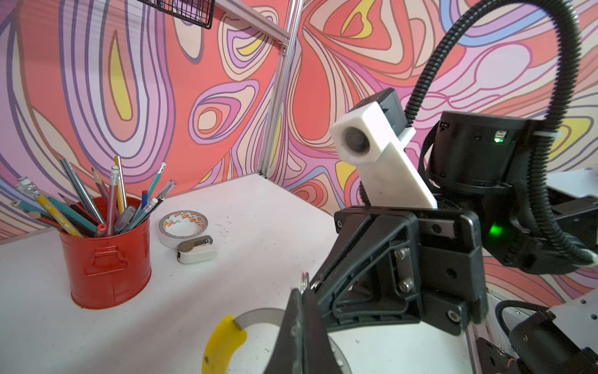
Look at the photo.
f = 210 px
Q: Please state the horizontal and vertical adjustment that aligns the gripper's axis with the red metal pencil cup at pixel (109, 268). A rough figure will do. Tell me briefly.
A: It's 24 cm to the left and 12 cm down.
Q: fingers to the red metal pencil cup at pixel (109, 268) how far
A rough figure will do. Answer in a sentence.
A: The red metal pencil cup at pixel (109, 268) is located 31 cm from the end effector's fingertips.
